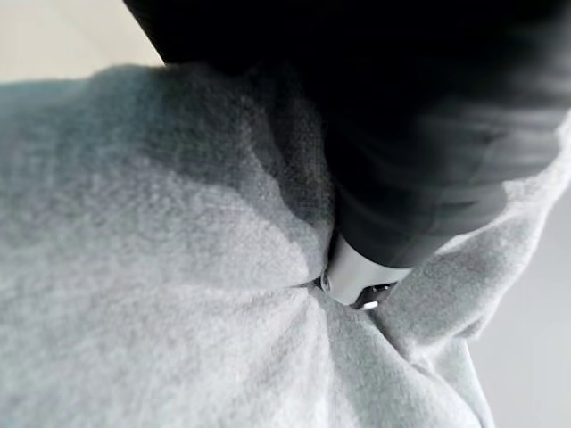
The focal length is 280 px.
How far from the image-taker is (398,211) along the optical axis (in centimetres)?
7.0

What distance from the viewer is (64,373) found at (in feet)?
0.179

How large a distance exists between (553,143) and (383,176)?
3.8cm

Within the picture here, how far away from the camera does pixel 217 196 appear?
67mm

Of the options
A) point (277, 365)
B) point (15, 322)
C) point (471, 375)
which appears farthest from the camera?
point (471, 375)

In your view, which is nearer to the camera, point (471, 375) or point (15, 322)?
point (15, 322)

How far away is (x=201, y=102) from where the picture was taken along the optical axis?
6.5 centimetres

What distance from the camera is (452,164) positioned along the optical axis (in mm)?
61

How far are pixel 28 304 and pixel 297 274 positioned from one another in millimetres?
55

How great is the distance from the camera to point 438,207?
7.0 cm

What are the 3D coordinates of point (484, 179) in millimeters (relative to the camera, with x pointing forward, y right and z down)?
(65, 45, -12)

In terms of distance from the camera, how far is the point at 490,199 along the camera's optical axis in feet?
0.237

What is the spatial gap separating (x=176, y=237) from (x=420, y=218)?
6.0 cm

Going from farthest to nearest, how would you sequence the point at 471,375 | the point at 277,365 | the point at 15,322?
the point at 471,375 > the point at 277,365 > the point at 15,322

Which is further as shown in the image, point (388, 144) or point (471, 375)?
point (471, 375)

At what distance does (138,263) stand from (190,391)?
0.110 feet

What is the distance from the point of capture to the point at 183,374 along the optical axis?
6.8 cm

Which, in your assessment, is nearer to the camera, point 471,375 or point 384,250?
point 384,250

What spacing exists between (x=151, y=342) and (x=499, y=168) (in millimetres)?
89

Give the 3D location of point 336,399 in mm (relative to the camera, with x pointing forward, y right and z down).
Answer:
(92, 15, 56)

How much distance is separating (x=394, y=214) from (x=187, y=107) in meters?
0.056

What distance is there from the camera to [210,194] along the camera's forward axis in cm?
6.7

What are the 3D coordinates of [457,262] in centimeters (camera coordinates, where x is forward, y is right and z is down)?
(8.9, 5.2, 1.0)
